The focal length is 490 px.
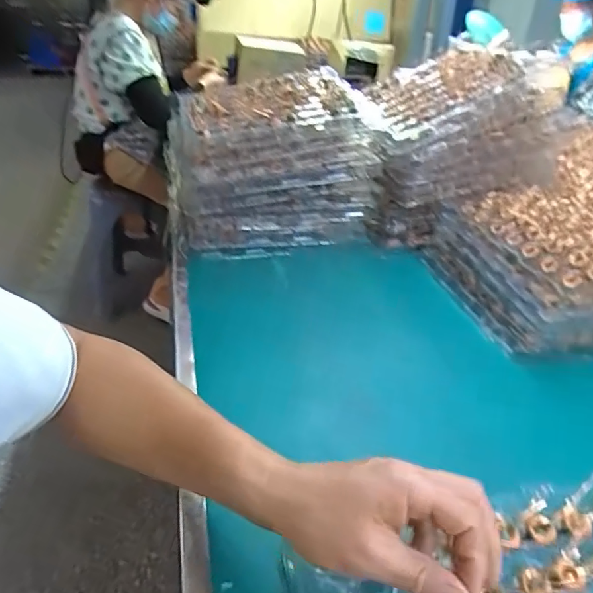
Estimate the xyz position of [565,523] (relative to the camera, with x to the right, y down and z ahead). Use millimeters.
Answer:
(208, 176, 379)

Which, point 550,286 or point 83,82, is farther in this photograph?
point 83,82

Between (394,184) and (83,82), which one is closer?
(394,184)

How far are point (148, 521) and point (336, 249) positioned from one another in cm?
79.7

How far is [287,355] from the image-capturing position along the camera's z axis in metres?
0.753

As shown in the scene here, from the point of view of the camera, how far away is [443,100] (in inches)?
31.48

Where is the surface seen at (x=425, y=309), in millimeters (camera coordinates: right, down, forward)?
(192, 19, 732)

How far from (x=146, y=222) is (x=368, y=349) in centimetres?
125.9

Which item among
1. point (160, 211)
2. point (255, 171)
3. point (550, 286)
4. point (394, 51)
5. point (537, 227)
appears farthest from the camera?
point (160, 211)

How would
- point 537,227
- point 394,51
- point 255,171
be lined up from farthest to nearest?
point 394,51 → point 255,171 → point 537,227

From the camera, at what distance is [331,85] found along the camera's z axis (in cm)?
81.2

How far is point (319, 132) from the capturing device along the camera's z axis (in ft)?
2.325

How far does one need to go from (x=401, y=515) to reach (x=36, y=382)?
248mm

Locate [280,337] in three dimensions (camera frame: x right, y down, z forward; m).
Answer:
(-0.025, 0.063, 0.761)

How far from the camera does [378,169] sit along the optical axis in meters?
0.773

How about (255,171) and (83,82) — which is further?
(83,82)

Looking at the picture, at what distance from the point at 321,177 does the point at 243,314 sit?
9.54 inches

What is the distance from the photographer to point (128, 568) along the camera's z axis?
41.31 inches

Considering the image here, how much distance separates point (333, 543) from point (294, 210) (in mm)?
568

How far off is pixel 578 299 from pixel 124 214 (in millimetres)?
1628

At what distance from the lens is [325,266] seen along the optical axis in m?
0.790

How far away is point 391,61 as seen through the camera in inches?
52.25

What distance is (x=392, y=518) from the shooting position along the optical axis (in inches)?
10.96
